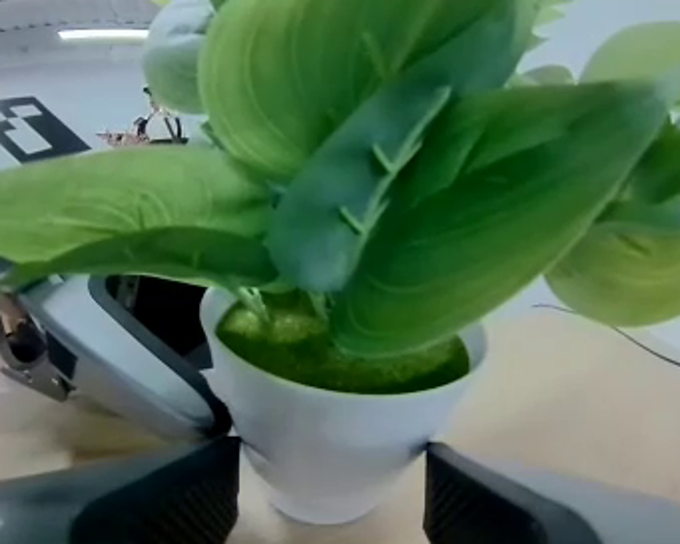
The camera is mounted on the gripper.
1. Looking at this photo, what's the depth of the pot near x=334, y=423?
about 6.8 centimetres
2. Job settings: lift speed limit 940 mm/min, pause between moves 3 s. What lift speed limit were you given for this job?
The lift speed limit for this job is 940 mm/min.
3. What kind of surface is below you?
It's a smooth, light beige surface, like a pale wooden tabletop.
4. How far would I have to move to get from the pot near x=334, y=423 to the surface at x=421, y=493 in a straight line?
about 10.8 centimetres
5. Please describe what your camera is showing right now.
A leafy green plant in a smooth white container sits between two dark, ridged gripper fingers. Behind it to the left is a grey and black piece of equipment, with a black and white marker pattern farther back. A thin dark cable runs along the right side.
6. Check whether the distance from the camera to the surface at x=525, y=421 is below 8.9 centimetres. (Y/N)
N
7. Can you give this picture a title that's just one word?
Greenery
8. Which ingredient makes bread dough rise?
Yeast, usually
